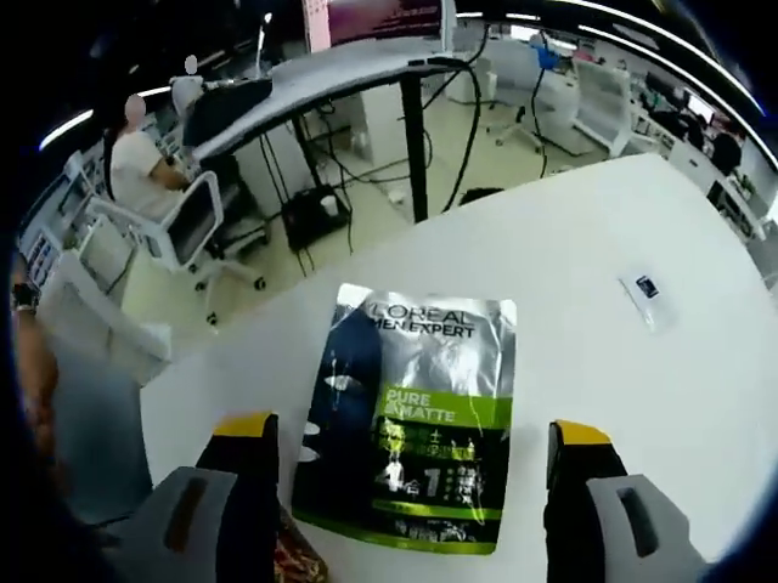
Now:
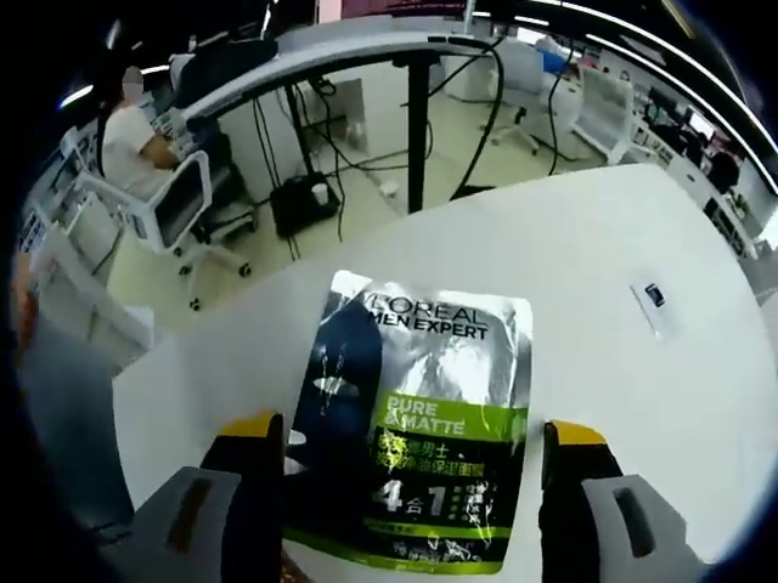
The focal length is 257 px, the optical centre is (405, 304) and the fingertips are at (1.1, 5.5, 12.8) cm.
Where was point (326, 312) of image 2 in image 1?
[334, 320]
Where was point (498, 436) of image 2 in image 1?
[485, 423]
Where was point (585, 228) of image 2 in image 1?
[577, 227]
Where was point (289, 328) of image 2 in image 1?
[301, 337]
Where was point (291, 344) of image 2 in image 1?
[303, 350]
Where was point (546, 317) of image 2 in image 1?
[534, 315]
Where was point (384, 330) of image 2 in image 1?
[384, 334]
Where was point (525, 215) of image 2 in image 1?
[517, 219]
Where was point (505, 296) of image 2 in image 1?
[492, 299]
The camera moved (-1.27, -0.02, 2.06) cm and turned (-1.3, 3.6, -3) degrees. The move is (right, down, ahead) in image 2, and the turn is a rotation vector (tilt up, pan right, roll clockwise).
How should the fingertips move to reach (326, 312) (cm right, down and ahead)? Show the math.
In image 1: (334, 320)
Lens distortion: small
Without the rotation = (334, 320) rotated by (1.3, -3.6, 3) degrees = (316, 310)
Shift in x = 316 - 326 = -10 px
Pixels from centre = 316 - 405 = -89 px
Depth = (focal length * move right - pixels from centre * move ahead) / shift = (257 * (-1.27) - (-89) * 2.06) / (-10) = (-326.39 - (-183.34)) / (-10) = -143.05 / (-10) = 14.3 cm
Right of the camera: about -4.6 cm
Down from the camera: about 0.5 cm
Offset = (right, down, depth) - fingertips = (-4.6, 0.5, 14.3) - (1.1, 5.5, 12.8) = (-5.7, -5.0, 1.5) cm
Is that point where the fingertips would close? no
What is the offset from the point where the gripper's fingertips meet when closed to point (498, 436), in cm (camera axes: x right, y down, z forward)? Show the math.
In image 1: (485, 423)
Lens distortion: too large to triangulate
Estimated depth: about 10.8 cm
Right of the camera: about 4.5 cm
Down from the camera: about 6.4 cm
Offset = (right, down, depth) - fingertips = (4.5, 6.4, 10.8) - (1.1, 5.5, 12.8) = (3.4, 0.9, -2.0) cm
Is that point where the fingertips would close? maybe
